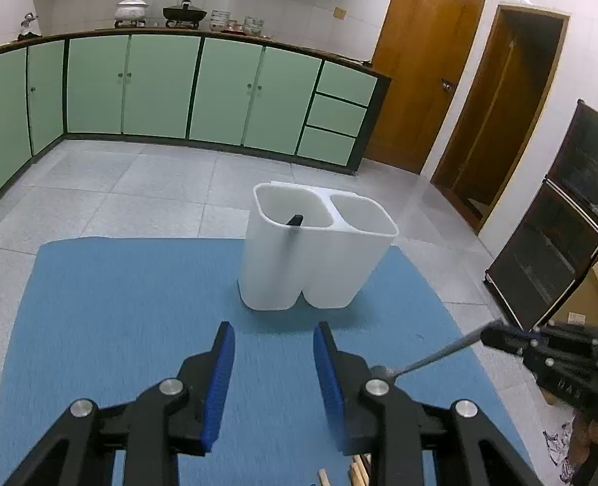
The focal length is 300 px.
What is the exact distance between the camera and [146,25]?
1560mm

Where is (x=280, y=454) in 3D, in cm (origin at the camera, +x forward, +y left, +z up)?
(21.0, 1.2, -17.8)

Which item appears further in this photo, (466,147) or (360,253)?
(466,147)

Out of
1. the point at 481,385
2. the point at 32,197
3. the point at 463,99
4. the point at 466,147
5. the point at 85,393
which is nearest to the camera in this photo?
the point at 85,393

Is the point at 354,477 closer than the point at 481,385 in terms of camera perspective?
Yes

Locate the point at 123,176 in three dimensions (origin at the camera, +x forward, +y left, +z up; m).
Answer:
(1.393, 0.929, 0.368)

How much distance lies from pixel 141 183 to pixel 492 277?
78.89 inches

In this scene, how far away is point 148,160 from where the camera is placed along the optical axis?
1589 millimetres

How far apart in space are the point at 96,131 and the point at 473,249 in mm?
2765

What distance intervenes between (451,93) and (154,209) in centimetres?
270.2

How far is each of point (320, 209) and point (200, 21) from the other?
81.87 inches

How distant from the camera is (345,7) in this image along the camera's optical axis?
181.1 centimetres

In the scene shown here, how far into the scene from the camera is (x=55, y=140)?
146.7 centimetres

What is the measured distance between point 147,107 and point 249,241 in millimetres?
1845

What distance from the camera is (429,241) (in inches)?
69.02

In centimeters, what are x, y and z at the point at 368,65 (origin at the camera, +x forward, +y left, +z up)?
(177.2, -49.1, 120.8)

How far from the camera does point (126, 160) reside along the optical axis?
1.526 metres

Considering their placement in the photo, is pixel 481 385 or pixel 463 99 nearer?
pixel 481 385

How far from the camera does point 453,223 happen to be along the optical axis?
215.0 centimetres

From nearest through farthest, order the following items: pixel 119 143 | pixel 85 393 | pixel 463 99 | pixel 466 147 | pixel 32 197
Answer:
1. pixel 85 393
2. pixel 32 197
3. pixel 119 143
4. pixel 463 99
5. pixel 466 147

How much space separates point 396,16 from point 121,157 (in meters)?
2.340

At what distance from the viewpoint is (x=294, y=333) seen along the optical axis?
0.320 m

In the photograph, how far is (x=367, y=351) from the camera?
32.9cm
